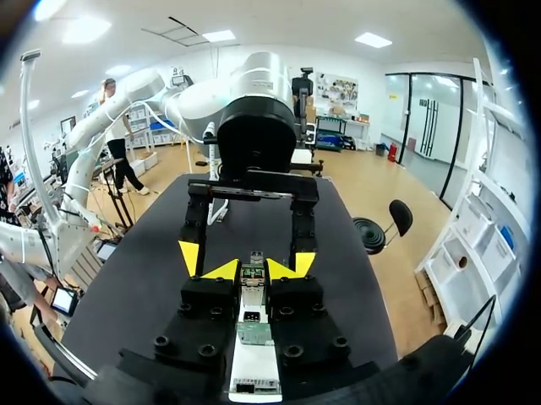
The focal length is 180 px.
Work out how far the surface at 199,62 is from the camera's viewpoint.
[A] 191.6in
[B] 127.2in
B
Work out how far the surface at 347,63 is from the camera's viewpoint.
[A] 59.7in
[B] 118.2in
B
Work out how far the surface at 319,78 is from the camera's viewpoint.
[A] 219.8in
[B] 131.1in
B
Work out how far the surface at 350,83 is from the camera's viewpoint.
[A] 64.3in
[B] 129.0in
B
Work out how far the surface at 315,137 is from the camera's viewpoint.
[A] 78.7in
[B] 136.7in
B
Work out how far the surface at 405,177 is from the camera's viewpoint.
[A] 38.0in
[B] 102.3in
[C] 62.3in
B
